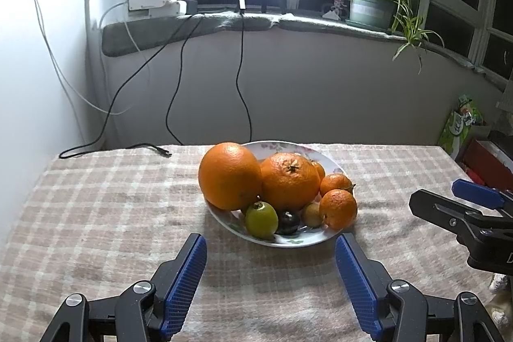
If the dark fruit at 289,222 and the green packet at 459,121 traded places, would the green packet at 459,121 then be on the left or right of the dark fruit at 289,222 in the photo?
left
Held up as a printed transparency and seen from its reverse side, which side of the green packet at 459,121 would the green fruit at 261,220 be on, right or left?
right
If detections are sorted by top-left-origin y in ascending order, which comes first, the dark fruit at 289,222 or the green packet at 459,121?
the green packet
